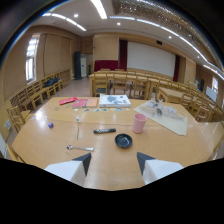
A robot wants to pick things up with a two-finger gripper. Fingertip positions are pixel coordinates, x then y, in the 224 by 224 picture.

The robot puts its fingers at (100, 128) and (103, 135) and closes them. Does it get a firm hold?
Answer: Yes

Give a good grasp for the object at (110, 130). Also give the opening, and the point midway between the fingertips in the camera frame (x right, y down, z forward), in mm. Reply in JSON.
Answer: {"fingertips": [[103, 135], [106, 128]], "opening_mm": 60, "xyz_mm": [-42, 116, 516]}

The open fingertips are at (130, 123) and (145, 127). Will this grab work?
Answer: No

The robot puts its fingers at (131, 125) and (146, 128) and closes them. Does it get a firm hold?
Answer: No

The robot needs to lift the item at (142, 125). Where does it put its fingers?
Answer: [[132, 119], [146, 122]]

